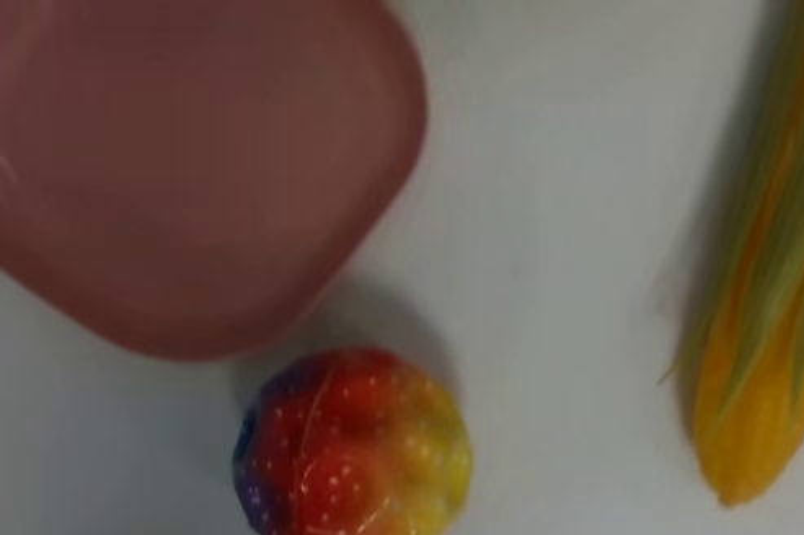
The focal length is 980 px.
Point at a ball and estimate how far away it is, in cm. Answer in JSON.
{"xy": [351, 459], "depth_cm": 25.4}
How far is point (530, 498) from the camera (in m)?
0.29
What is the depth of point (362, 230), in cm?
29.1
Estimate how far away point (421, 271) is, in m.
0.29
